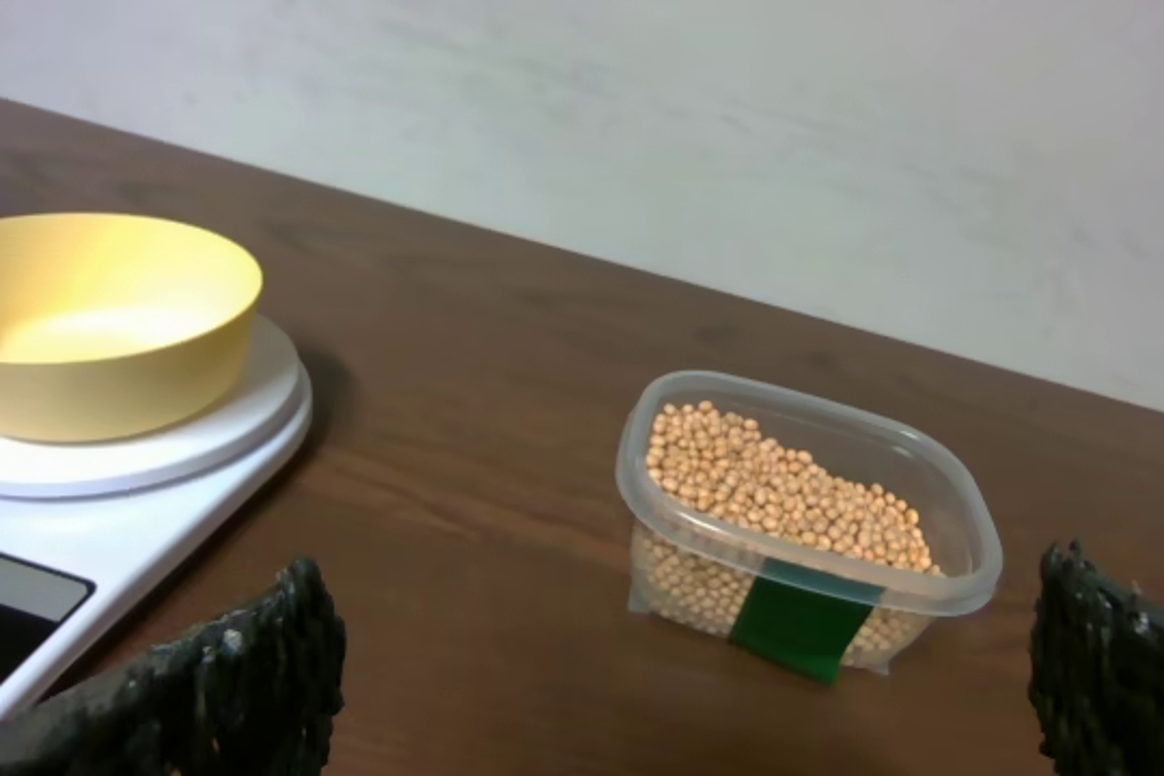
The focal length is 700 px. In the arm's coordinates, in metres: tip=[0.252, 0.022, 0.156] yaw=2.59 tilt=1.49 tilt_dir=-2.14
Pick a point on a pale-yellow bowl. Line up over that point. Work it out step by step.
Pale-yellow bowl: at (123, 289)
Where the gripper would land: below the image
Offset right in the image ~ -0.233 m
Offset up in the image ~ 0.222 m
Image right, in the arm's axes = (cos(yaw), sin(yaw)) = (cos(2.59), sin(2.59)) = (-0.852, 0.524)
Image up, in the arm's axes = (-sin(yaw), cos(yaw)) = (-0.524, -0.852)
Move = offset right * image right + offset up * image up = -0.233 * (-0.852, 0.524) + 0.222 * (-0.524, -0.852) = (0.082, -0.311) m
New position = tip + move = (0.252, 0.022) + (0.082, -0.311) = (0.334, -0.289) m
Length of the move = sqrt(0.082**2 + (-0.311)**2) = 0.322 m
Lined up already (within 0.02 m)? 0.322 >= 0.02, so no
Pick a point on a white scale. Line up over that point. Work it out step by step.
White scale: at (108, 507)
Where the gripper would land: below the image
Offset right in the image ~ -0.188 m
Offset up in the image ~ 0.136 m
Image right, in the arm's axes = (cos(yaw), sin(yaw)) = (cos(2.59), sin(2.59)) = (-0.852, 0.524)
Image up, in the arm's axes = (-sin(yaw), cos(yaw)) = (-0.524, -0.852)
Move = offset right * image right + offset up * image up = -0.188 * (-0.852, 0.524) + 0.136 * (-0.524, -0.852) = (0.089, -0.214) m
New position = tip + move = (0.252, 0.022) + (0.089, -0.214) = (0.341, -0.192) m
Length of the move = sqrt(0.089**2 + (-0.214)**2) = 0.232 m
Lined up already (within 0.02 m)? 0.232 >= 0.02, so no
